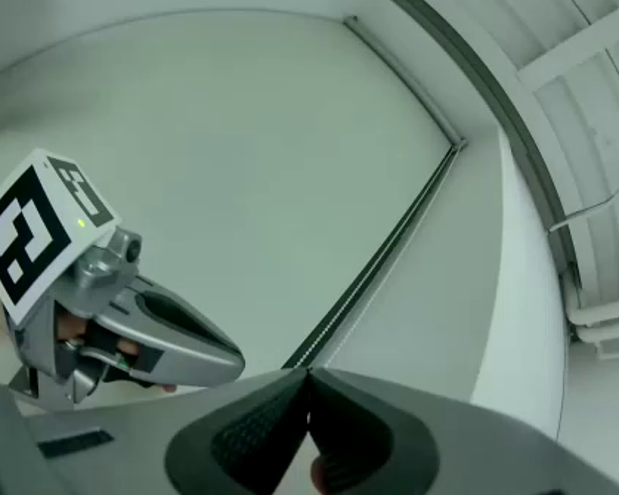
the spot at x=146, y=365 depth from viewpoint (centimetres):
10.3
depth at the spot at x=256, y=311 (centimetres):
33.1
line length the spot at x=260, y=339 to the spot at x=146, y=365 (centimetres):
23.1
the spot at x=325, y=358 / the spot at x=342, y=389 distance (centimetres):
27.1
depth reading for the spot at x=192, y=290 (centimetres):
29.8
the spot at x=342, y=389 distance to camera (centimetres):
8.0
depth reading for the spot at x=325, y=358 (centimetres):
32.5
est. distance the spot at x=256, y=311 to the spot at x=272, y=327 (centimetres):
3.6
